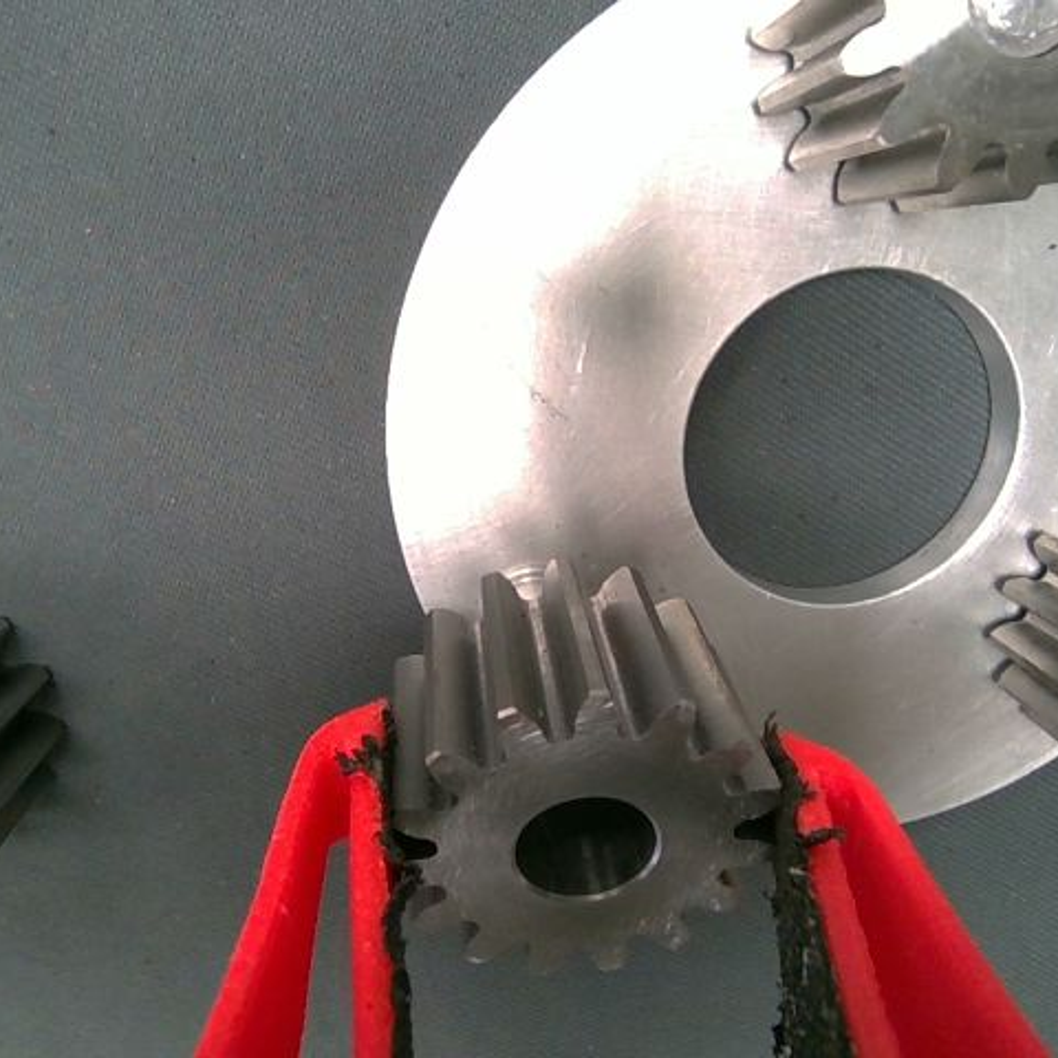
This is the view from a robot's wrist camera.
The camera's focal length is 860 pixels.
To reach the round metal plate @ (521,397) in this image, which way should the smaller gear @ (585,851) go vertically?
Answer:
up
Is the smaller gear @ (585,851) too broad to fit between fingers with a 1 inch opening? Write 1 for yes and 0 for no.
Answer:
1
